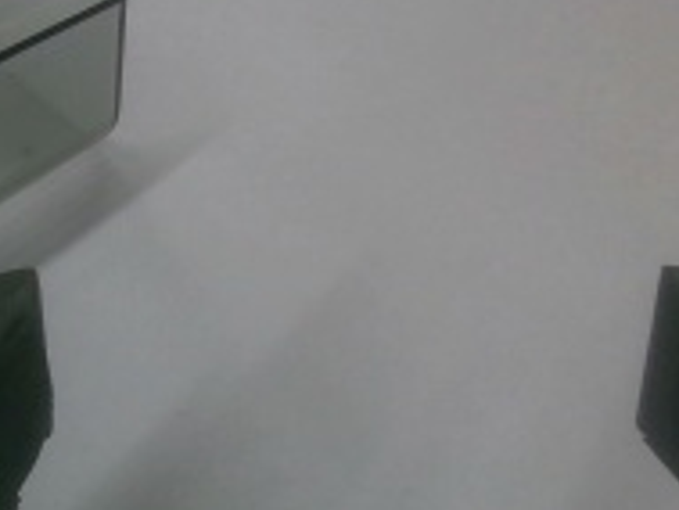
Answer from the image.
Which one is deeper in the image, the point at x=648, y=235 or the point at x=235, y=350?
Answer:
I'd go with the point at x=648, y=235.
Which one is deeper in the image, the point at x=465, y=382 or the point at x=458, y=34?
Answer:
I'd go with the point at x=458, y=34.
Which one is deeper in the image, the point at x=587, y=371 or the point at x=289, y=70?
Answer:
I'd go with the point at x=289, y=70.
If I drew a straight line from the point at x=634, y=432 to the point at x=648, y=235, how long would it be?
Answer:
The distance is about 5.8 cm.
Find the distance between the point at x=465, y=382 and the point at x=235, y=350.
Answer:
4.8 cm or so.
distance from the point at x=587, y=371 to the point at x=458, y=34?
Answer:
Roughly 11.0 cm in a straight line.
